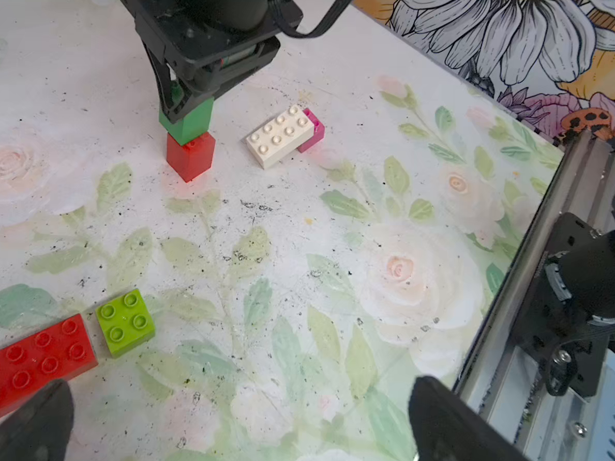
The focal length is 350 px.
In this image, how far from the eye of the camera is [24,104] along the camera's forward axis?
29.0 centimetres

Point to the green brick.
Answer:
[188, 124]

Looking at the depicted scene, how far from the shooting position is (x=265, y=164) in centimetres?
34.3

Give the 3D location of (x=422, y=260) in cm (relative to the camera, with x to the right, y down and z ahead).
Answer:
(10.5, 2.5, 36.2)

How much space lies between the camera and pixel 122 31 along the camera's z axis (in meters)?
0.383

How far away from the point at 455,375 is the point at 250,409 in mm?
171

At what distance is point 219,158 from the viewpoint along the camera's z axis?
33.8 centimetres

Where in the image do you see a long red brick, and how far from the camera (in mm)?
[33, 365], 193 mm

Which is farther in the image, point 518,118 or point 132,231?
point 518,118

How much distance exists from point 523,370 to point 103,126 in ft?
1.411

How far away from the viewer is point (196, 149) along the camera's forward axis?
28.8 centimetres

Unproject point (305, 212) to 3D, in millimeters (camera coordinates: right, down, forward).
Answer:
(-5, -17, 341)

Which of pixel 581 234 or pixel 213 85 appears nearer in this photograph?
pixel 213 85

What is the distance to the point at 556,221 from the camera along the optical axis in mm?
451

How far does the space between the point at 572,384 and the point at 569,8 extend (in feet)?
1.539

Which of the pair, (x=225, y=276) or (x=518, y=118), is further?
(x=518, y=118)

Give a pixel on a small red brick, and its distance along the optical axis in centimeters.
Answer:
[190, 158], 28.9 centimeters

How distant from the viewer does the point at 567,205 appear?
47.9 cm

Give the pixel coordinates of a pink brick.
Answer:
(313, 127)

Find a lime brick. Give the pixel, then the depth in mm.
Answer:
[125,315], 223 mm

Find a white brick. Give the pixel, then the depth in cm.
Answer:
[278, 135], 34.4 cm

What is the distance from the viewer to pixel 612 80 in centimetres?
54.9

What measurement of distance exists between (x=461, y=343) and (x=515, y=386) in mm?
49
